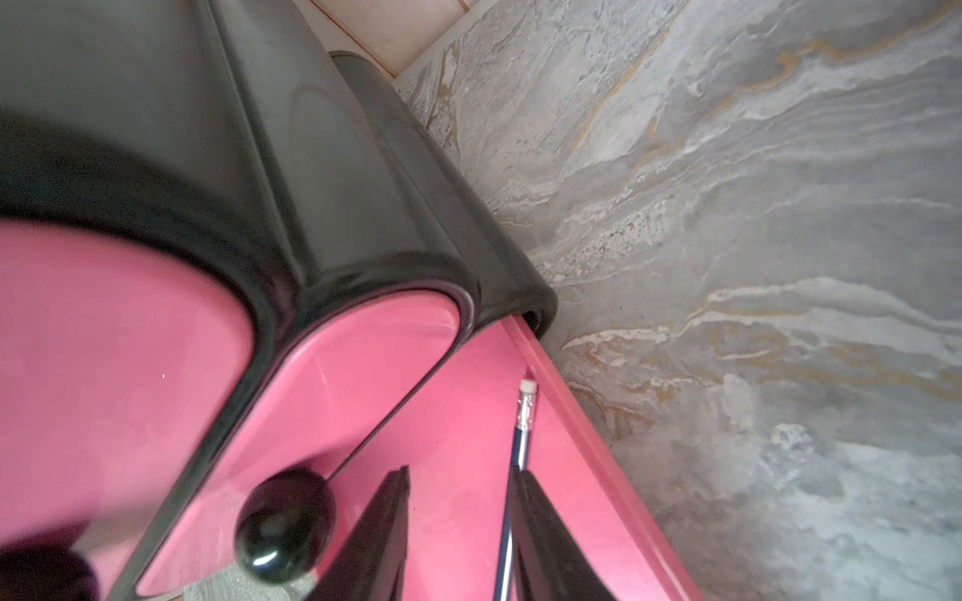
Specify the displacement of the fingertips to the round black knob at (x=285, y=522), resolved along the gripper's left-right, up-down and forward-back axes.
Left: 5.5 centimeters / down: 1.7 centimeters / forward: 0.1 centimeters.
